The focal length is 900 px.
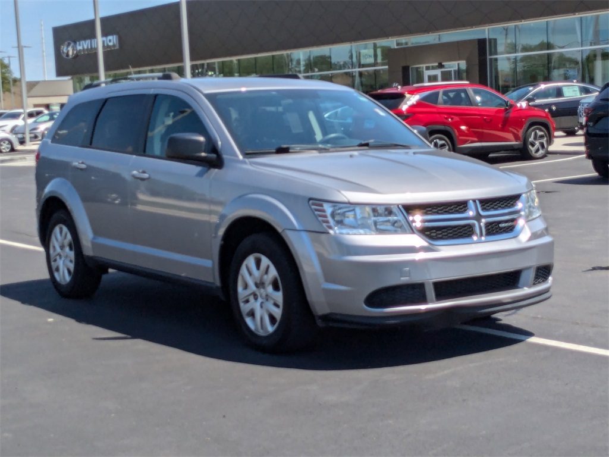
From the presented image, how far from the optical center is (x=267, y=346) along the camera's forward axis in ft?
18.9

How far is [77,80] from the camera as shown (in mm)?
64188

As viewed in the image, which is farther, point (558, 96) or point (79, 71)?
point (79, 71)

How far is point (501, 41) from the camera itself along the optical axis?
36156 mm

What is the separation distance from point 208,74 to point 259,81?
45274 millimetres

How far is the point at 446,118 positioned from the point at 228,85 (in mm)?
13448

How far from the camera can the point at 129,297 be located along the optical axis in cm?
800

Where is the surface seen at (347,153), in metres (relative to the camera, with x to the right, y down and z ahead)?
(0.30, -0.53, 6.32)

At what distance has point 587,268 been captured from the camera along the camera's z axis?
335 inches

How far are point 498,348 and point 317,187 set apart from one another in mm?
1616

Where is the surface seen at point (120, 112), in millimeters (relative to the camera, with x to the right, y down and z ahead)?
(-1533, -964, 7484)

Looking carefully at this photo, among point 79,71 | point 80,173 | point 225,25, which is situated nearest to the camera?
point 80,173

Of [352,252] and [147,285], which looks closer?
[352,252]

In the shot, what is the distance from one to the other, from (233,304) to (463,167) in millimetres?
1793

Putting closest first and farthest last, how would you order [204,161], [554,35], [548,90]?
[204,161]
[548,90]
[554,35]

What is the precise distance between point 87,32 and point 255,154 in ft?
187

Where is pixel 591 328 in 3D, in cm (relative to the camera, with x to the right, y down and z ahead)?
(200, 70, 628)

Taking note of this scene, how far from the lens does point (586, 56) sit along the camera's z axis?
109 feet

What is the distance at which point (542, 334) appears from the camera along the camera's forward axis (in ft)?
20.2

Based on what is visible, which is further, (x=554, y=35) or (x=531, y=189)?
(x=554, y=35)

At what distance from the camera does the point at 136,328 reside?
22.2ft

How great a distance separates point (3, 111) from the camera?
51.9 metres

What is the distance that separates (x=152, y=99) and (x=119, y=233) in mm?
1090
